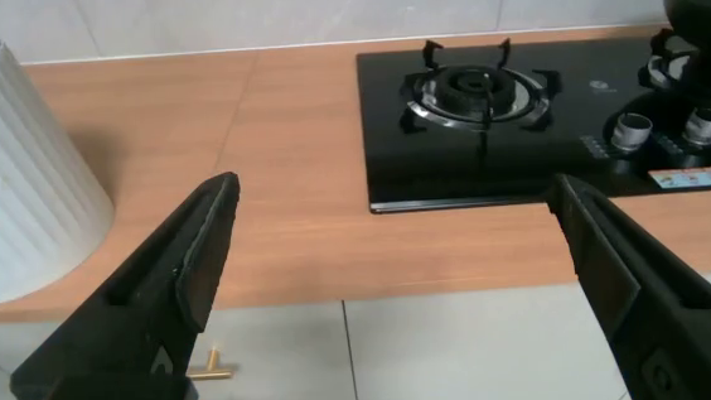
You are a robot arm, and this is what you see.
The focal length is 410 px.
Prompt: Say whether the spot at pixel x=395, y=147 sits closer to the lens than the spot at pixel x=135, y=18 does. (yes/no)
Response: yes

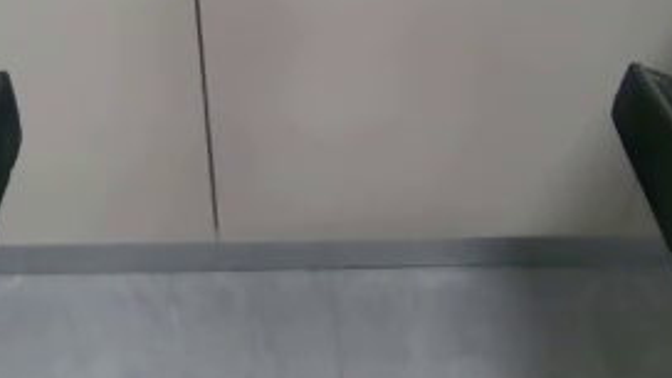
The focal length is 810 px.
Prompt: Say whether the spot at pixel x=95, y=312 sits closer to the lens than the spot at pixel x=374, y=134 does. (yes/no)
Response: no

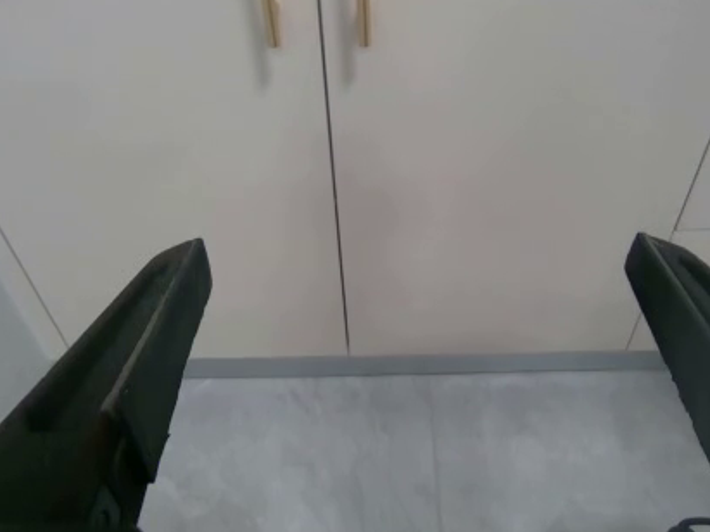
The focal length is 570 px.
Prompt: Say whether the spot at pixel x=469, y=513 sits closer to the lens than the spot at pixel x=228, y=78 does. (yes/no)
Response: no

